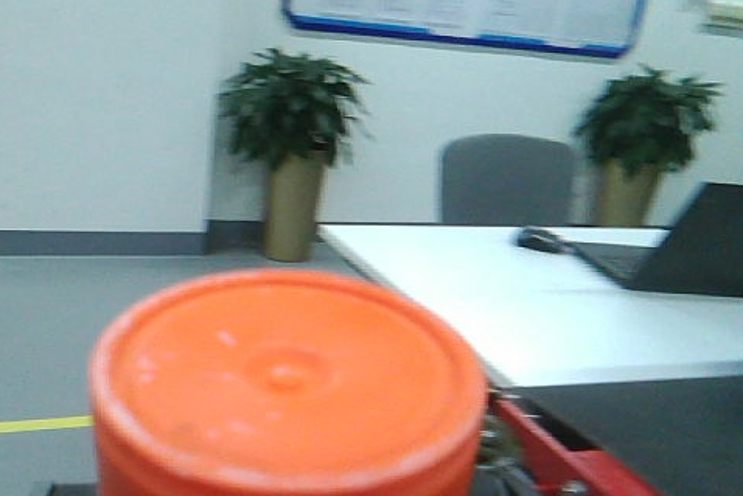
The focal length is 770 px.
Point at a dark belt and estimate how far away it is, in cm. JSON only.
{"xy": [687, 439], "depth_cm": 78.9}
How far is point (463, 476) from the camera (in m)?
0.08
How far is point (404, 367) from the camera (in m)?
0.09
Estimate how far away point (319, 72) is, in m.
3.37
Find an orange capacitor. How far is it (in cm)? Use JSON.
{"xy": [291, 487], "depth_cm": 7.2}
